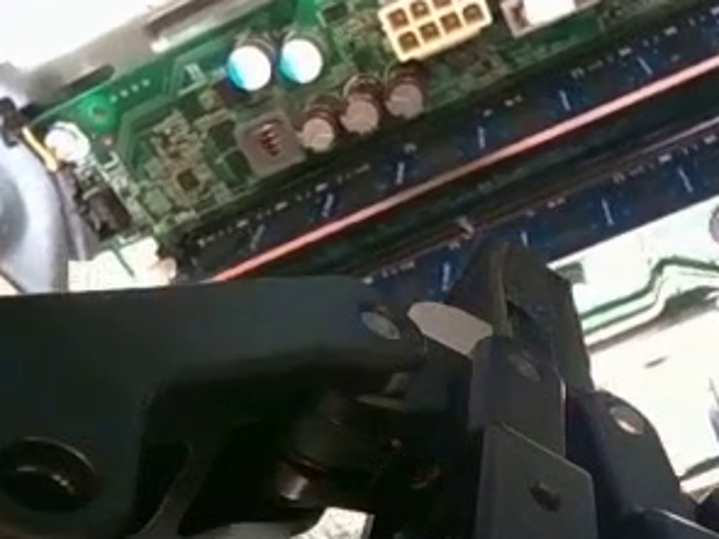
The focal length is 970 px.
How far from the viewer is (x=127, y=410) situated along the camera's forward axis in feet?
0.26

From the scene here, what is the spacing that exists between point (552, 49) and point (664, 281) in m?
0.06

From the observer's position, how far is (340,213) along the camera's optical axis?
17.5 cm

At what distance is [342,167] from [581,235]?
50 mm

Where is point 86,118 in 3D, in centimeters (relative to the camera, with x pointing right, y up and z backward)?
(-5.4, 3.0, -20.3)

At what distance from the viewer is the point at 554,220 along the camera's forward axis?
0.589ft

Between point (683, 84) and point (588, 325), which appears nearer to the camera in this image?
point (683, 84)

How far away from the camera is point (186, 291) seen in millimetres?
101

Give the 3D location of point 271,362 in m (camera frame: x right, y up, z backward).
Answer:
(-0.009, -0.009, -0.098)

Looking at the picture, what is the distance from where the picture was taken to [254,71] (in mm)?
186

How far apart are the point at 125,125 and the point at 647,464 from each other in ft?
0.43

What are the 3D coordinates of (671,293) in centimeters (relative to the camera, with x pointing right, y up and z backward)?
(6.8, -0.5, -20.5)

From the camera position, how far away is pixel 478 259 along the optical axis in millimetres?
149

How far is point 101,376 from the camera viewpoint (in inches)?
3.26

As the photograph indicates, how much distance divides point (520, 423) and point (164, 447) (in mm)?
37

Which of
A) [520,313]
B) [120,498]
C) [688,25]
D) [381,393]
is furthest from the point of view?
[688,25]

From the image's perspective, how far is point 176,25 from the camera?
202 millimetres

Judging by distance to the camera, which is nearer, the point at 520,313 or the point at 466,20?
the point at 520,313

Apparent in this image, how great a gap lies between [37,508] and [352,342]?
0.04 meters

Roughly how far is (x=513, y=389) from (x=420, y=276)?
3.08 inches

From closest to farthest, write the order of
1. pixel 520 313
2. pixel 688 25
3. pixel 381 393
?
pixel 381 393
pixel 520 313
pixel 688 25

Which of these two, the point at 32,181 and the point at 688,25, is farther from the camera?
the point at 32,181

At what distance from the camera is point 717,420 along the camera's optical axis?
0.706 ft
